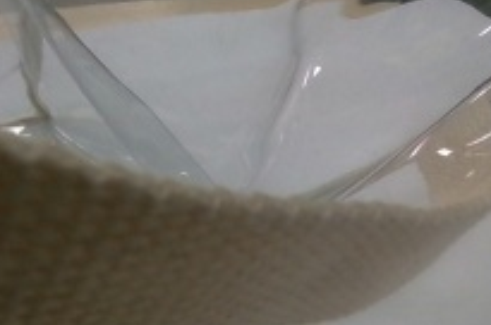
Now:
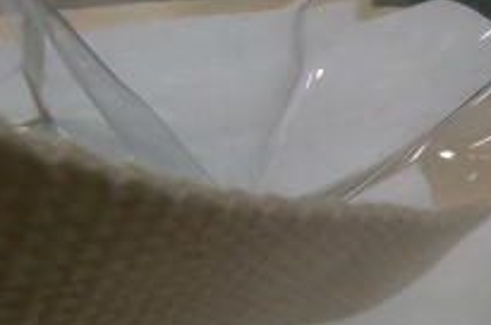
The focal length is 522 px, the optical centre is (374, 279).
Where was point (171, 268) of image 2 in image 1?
[157, 269]
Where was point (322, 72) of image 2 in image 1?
[319, 70]
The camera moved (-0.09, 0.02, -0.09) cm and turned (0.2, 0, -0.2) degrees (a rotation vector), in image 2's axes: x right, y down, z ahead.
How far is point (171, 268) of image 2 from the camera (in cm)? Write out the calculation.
In image 1: (157, 269)
Lens distortion: small
Without the rotation = (157, 269) rotated by (-0.2, 0, 0.2) degrees = (157, 270)
Shift in x = 157 - 171 = -14 px
Pixels from centre = 157 - 374 = -217 px
Depth = (focal length * move right - pixels from centre * move ahead) / shift = (522 * (-0.09) - (-217) * (-0.09)) / (-14) = (-46.98 - 19.53) / (-14) = -66.51 / (-14) = 4.8 cm
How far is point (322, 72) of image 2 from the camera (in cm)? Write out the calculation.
In image 1: (319, 70)
Lens distortion: small
Without the rotation = (319, 70) rotated by (-0.2, 0, 0.2) degrees = (320, 72)
Shift in x = 320 - 322 = -2 px, too small to triangulate
Depth: about 40.1 cm
